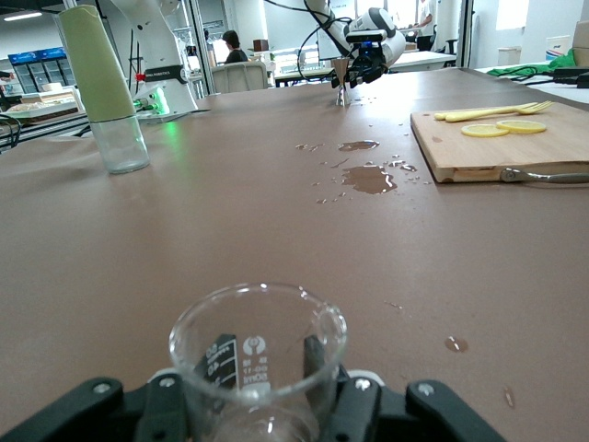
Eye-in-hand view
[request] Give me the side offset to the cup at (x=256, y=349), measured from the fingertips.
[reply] Left 5 mm
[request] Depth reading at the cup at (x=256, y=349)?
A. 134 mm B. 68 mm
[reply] A
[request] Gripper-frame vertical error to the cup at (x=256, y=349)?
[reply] Up 15 mm
